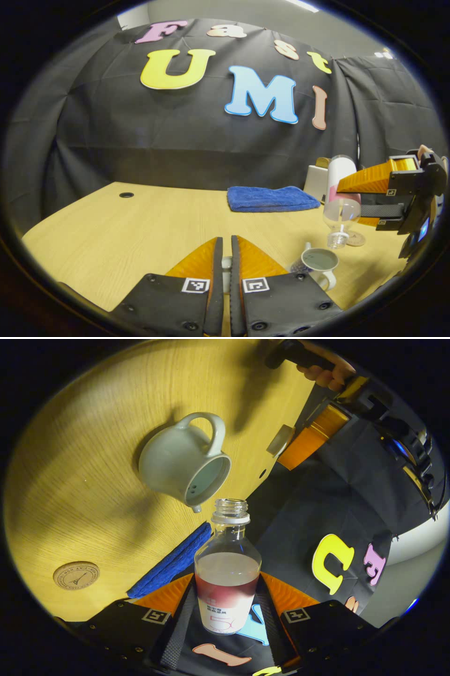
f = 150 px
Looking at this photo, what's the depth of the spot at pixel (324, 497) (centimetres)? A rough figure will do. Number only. 69
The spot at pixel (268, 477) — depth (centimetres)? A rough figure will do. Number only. 71
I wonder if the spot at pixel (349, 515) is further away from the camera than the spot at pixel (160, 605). Yes
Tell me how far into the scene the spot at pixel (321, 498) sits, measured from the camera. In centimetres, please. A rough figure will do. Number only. 69
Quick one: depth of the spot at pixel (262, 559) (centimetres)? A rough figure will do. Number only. 54
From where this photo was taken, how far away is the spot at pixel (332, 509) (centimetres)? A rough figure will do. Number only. 66
